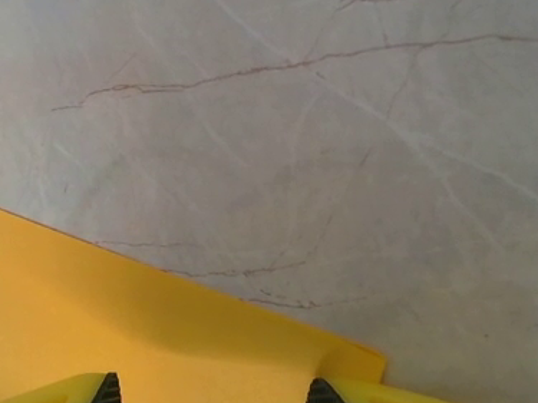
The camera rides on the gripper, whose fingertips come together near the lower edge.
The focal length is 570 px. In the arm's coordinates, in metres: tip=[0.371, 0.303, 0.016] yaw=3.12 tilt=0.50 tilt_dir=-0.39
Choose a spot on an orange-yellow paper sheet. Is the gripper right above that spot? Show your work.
Orange-yellow paper sheet: pixel (215, 372)
Where the gripper would land: (236, 380)
Error right in the image ≈ -0.005 m
Error up in the image ≈ 0.000 m
Image right, in the arm's axes = (cos(yaw), sin(yaw)) = (cos(3.12), sin(3.12)) = (-1.000, 0.022)
Image up, in the arm's axes = (-sin(yaw), cos(yaw)) = (-0.022, -1.000)
Move = error right * image right + error up * image up = -0.005 * (-1.000, 0.022) + 0.000 * (-0.022, -1.000) = (0.005, 0.000) m
New position = tip + move = (0.371, 0.303) + (0.005, 0.000) = (0.376, 0.303) m
Distance to move = sqrt(0.005^2 + 0.000^2) = 0.005 m
Lined up (within 0.02 m)? 0.005 < 0.02, so yes
